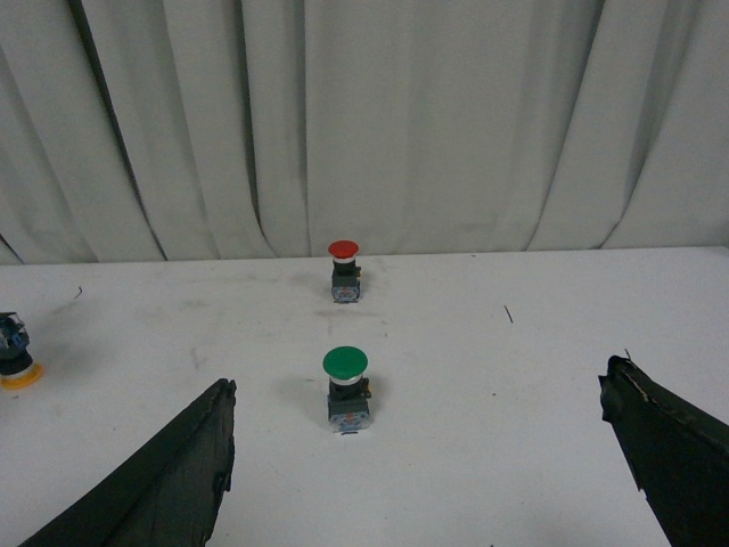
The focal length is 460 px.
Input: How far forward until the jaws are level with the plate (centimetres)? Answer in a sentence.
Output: There isn't a plate in this view.
